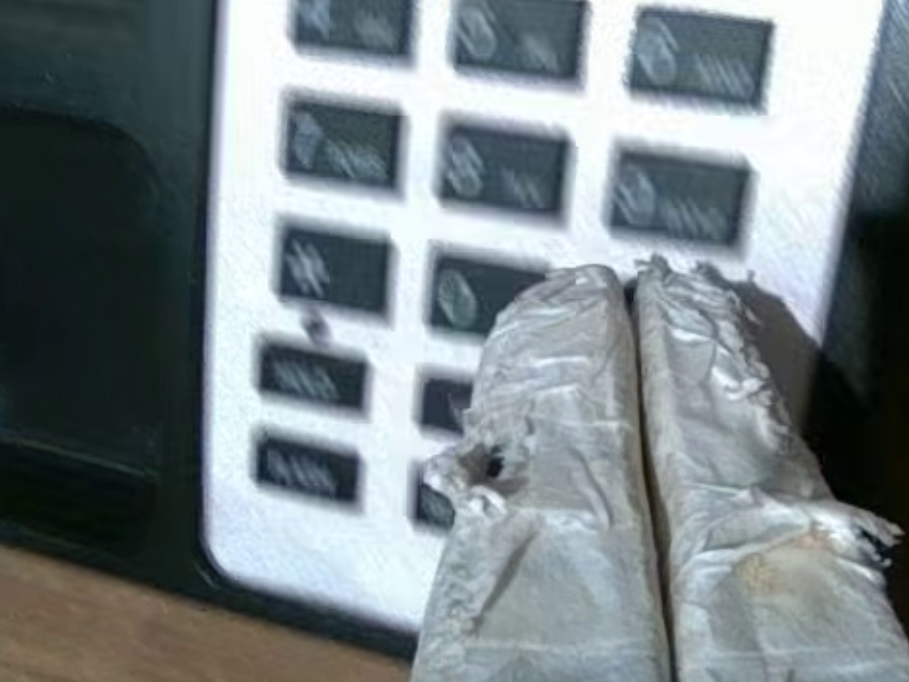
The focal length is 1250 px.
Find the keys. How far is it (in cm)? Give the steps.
Position in the image: (517, 31)
Endpoints: (454, 26), (580, 40)
Apparent span = √((580 − 454)² + (40 − 26)²) = 127 px
Physical span ≈ 1.4 cm
Distance from the camera = focal length × physical span ÷ apparent span = 1250 × 1.4 ÷ 127 = 13.8 cm
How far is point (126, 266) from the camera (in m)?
0.163
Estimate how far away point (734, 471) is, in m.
0.092
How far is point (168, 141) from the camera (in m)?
0.152
